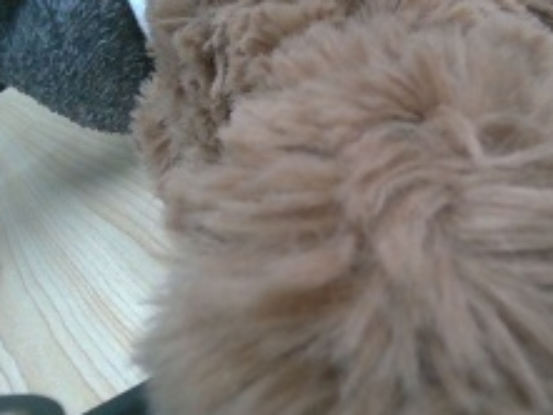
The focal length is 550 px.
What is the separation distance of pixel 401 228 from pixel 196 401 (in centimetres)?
3.0

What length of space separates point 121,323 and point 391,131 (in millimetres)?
179

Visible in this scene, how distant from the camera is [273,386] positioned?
60 millimetres

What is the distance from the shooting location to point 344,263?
0.204 feet

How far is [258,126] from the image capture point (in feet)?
0.249

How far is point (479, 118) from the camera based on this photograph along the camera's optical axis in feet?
0.226

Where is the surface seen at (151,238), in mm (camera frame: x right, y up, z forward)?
(-54, -14, 256)

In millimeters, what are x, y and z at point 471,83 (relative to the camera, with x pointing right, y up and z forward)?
(27, 17, 72)

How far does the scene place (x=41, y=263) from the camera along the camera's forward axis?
11.45 inches

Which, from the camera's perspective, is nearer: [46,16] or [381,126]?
[381,126]

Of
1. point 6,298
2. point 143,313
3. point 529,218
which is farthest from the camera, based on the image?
point 6,298

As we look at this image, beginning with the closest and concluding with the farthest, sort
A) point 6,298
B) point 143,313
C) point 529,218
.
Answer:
1. point 529,218
2. point 143,313
3. point 6,298

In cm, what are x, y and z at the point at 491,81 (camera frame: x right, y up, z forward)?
(3.0, 1.8, 7.2)

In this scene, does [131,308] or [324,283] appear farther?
[131,308]

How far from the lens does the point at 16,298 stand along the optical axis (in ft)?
0.915

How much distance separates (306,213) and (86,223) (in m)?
0.249

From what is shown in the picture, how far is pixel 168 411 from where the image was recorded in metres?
0.065

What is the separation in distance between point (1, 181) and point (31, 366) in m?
0.201

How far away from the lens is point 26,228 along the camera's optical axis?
0.326 meters

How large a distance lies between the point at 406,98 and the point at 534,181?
21mm

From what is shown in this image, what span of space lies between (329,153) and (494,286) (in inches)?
1.06

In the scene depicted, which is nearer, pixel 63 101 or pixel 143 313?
pixel 143 313

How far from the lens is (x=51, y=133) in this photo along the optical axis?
0.418 m
